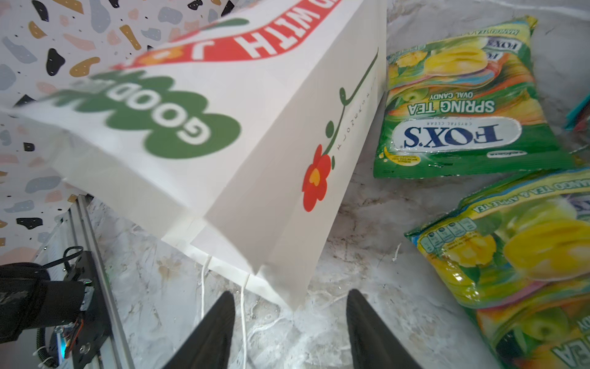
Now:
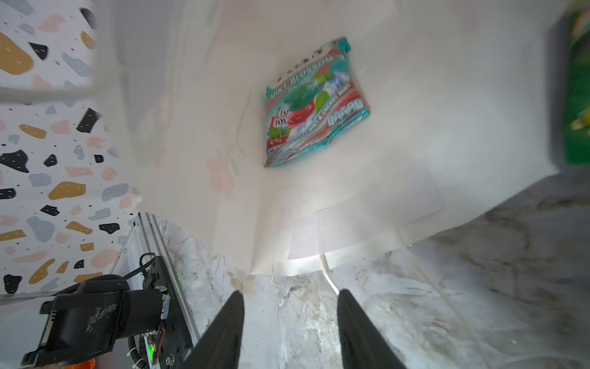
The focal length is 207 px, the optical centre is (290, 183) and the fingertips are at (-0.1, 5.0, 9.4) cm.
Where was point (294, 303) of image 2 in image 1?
[210, 281]
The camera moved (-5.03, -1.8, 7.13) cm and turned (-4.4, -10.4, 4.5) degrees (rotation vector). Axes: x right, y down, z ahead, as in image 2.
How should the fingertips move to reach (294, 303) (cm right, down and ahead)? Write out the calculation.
Match in image 1: (210, 281)
Lens distortion: small
With the camera's turn undone = (210, 281) rotated by (4.4, 10.4, -4.5) degrees = (259, 262)
Shift in y = 262 - 303 = -41 px
Pixels from centre = 262 - 183 = 79 px
Depth = (focal length * move down - pixels from centre * move ahead) / shift = (207 * (-1.8) - 79 * 7.13) / (-41) = (-372.6 - 563.27) / (-41) = -935.87 / (-41) = 22.8 cm
Right of the camera ~ 0.5 cm
Down from the camera ~ 12.4 cm
From the fingertips = (right, down, depth) - fingertips = (0.5, 12.4, 22.8) - (-0.1, 5.0, 9.4) = (0.6, 7.4, 13.4) cm
Between the fingers? no
